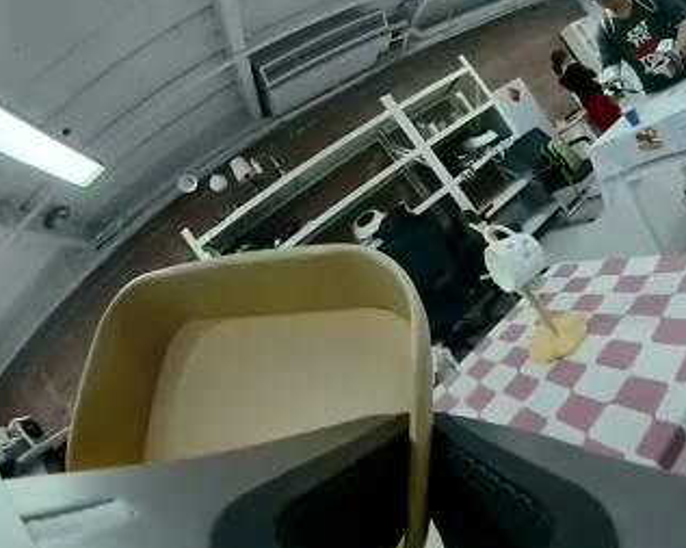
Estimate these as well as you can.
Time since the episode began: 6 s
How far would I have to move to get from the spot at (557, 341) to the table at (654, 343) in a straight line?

about 0.23 m

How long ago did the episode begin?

6 s ago

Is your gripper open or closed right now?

It is closed on the rim of an object.

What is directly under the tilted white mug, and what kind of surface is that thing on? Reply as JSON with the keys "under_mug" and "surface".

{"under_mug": "a tan, spill-shaped base with a thin stem", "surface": "a checkered tabletop"}

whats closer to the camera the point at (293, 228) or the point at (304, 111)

the point at (293, 228)

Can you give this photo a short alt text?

Gripper holding a beige tray in a workshop

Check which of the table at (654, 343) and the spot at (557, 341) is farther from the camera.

the spot at (557, 341)

